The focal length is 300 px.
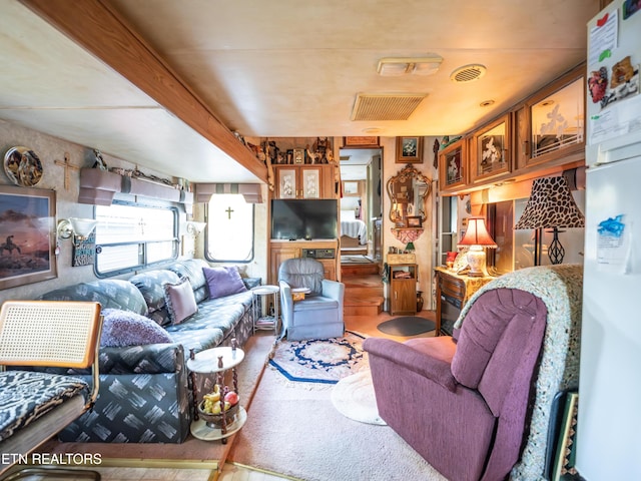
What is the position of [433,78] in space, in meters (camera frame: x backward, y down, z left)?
(-1.74, -0.93, -0.65)

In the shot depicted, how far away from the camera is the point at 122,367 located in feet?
5.89

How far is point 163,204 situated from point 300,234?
6.26 feet

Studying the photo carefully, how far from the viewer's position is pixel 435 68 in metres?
1.60

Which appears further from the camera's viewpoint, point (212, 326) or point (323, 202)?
point (323, 202)

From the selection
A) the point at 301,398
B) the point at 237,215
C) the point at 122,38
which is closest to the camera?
the point at 122,38

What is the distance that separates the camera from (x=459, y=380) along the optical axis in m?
1.48

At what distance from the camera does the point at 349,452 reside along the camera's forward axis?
1852 millimetres

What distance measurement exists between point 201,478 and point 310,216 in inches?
137

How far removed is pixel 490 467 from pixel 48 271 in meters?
2.89

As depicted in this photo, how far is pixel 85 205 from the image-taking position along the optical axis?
2447 millimetres

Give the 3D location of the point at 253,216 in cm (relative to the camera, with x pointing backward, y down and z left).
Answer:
(-446, -35, 98)

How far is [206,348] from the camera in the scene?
7.69 ft

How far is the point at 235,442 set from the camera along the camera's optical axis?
1949 mm

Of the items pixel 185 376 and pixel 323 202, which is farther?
pixel 323 202

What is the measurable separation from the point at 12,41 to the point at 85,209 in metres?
1.72

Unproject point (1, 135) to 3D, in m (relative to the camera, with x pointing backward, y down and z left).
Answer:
(-1.80, -0.62, 1.90)

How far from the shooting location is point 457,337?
2121mm

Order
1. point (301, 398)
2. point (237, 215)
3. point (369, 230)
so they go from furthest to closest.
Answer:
point (369, 230) > point (237, 215) > point (301, 398)

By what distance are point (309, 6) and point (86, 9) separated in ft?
2.54

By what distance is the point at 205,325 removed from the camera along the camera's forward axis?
2.82 m

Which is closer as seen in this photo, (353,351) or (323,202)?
(353,351)

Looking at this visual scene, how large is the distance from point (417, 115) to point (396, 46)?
96 cm
